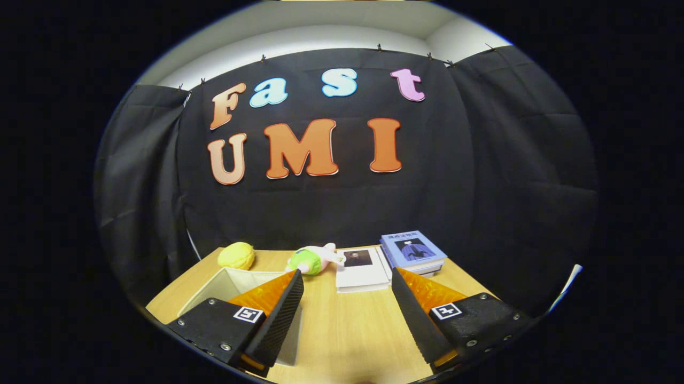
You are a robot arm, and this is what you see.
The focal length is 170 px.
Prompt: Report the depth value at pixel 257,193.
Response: 80.6 cm

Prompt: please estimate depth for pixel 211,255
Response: 69.0 cm

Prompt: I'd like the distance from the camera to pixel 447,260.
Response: 56.8 cm

